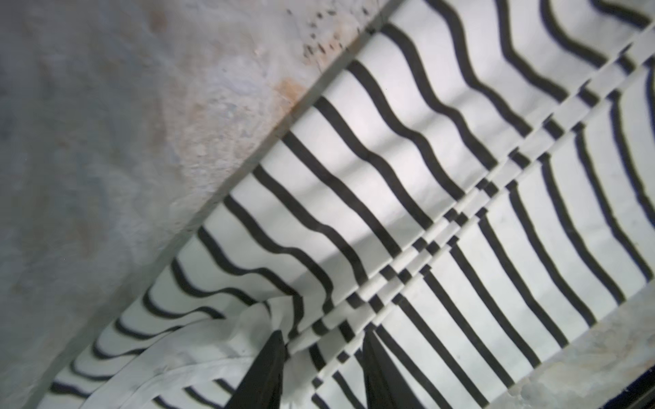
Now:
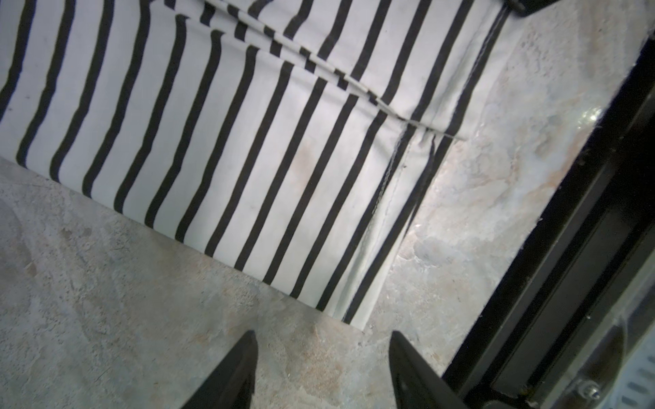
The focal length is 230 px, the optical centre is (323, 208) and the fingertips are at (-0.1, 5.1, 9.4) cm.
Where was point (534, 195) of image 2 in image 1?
[630, 371]
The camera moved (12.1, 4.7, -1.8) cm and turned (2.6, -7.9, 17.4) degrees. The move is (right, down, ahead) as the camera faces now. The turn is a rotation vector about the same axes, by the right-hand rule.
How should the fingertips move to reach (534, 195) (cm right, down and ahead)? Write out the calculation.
Same point in image 1: (630, 371)
Lens distortion: small
Without the rotation = (630, 371) rotated by (-2.6, 7.9, -17.4) degrees = (803, 297)
Parallax in x = 803 - 534 = 269 px
Pixels from centre = 803 - 323 = 480 px
Depth = (focal length * move right - pixels from centre * move ahead) / parallax = (230 * 12.1 - 480 * (-1.8)) / 269 = (2783 - (-864)) / 269 = 3647 / 269 = 13.6 cm
Right of the camera = (x - centre x) * depth / focal length = (534 - 323) * 13.6 / 230 = 12.5 cm
Down from the camera = (y - centre y) * depth / focal length = (195 - 208) * 13.6 / 230 = -0.8 cm
Offset = (right, down, depth) - fingertips = (12.5, -0.8, 13.6) - (-0.1, 5.1, 9.4) = (12.6, -5.9, 4.2) cm
If I closed now, would that point be between the fingertips? no
